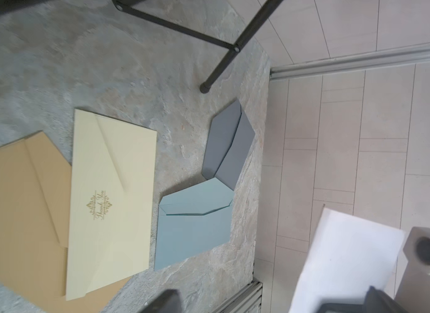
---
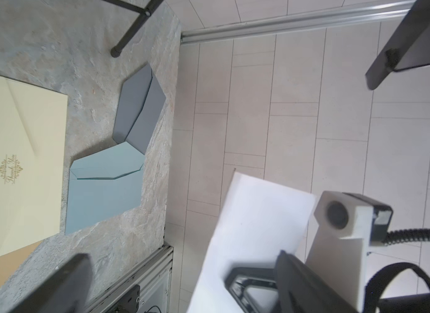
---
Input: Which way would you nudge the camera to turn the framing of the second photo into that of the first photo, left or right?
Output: Left.
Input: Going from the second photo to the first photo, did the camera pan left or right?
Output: Left.
